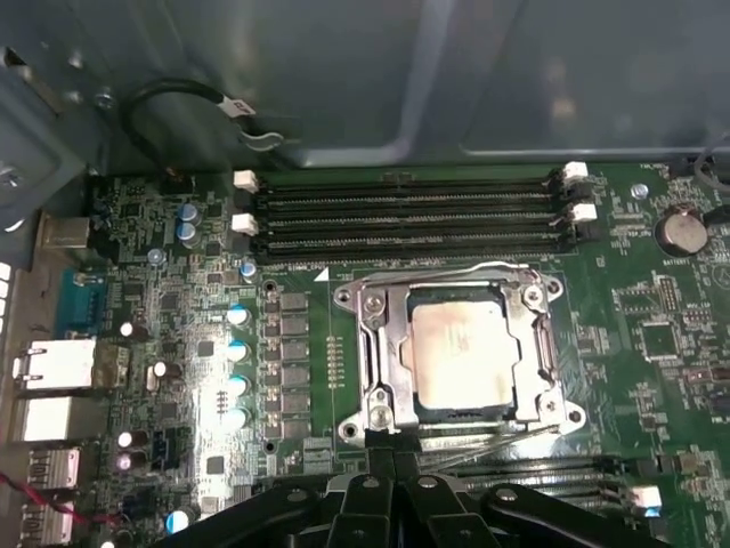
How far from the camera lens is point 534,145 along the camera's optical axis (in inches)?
8.32

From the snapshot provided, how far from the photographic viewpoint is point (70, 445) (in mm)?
165

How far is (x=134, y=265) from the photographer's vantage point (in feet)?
0.658

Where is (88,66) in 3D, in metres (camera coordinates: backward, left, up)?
(-0.148, 0.092, 0.070)

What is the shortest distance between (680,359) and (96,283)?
0.856 ft

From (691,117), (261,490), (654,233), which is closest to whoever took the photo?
(261,490)

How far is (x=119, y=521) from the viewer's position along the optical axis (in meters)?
0.155

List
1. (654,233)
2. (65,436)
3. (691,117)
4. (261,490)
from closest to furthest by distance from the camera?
(65,436)
(261,490)
(691,117)
(654,233)

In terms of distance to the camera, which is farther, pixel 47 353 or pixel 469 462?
pixel 469 462

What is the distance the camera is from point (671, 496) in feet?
0.604

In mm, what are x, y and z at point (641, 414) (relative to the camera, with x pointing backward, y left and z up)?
(-193, -119, -58)

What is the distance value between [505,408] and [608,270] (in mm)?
84

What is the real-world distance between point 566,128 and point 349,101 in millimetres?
98

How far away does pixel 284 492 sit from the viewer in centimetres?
10.6

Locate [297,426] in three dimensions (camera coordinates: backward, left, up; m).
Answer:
(-0.179, 0.027, -0.058)

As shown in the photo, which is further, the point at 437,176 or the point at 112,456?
the point at 437,176

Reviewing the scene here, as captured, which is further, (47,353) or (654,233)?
(654,233)

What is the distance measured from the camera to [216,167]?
0.212m

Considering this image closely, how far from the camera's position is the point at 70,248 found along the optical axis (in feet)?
0.579

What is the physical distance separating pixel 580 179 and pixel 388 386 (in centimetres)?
12.7

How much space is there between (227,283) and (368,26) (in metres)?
0.117

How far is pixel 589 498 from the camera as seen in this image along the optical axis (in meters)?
0.178

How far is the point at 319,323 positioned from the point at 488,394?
0.077m
